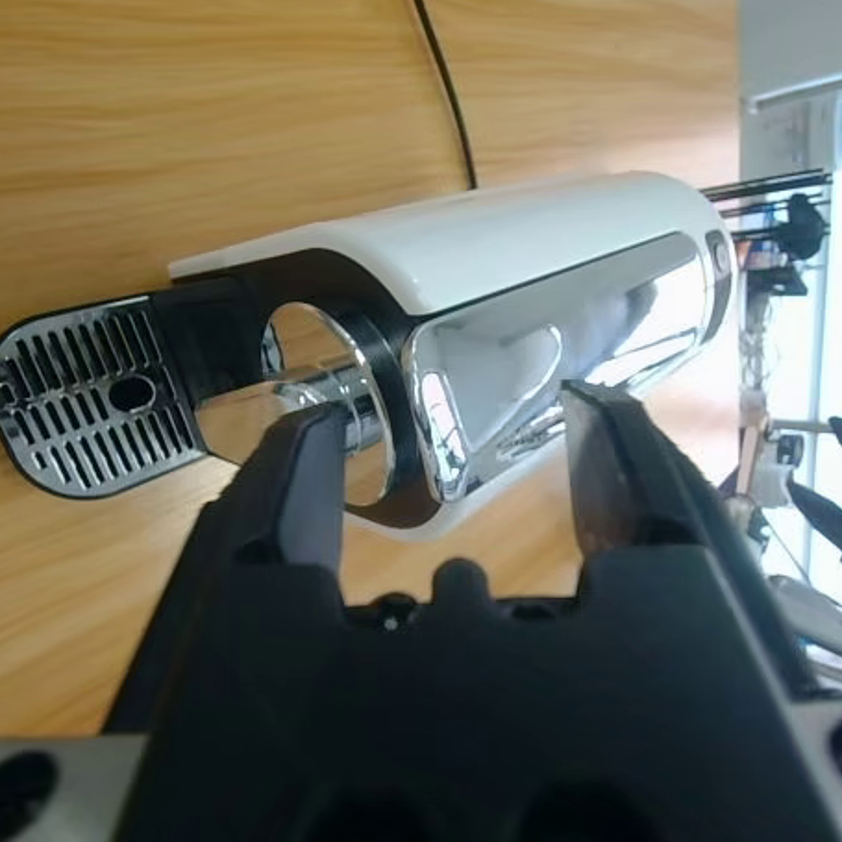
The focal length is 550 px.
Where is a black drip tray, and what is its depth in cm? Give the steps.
Pixel: (86, 398)
Edges: (52, 315), (120, 489)
Apparent span = √((120 - 52)² + (489 - 315)²) = 187 px
Actual span ≈ 8.1 cm
Distance = focal length · actual span / apparent span = 550 · 8.1 / 187 = 23.8 cm
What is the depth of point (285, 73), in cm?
30.9
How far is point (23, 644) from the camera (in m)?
0.26
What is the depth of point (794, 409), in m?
2.34
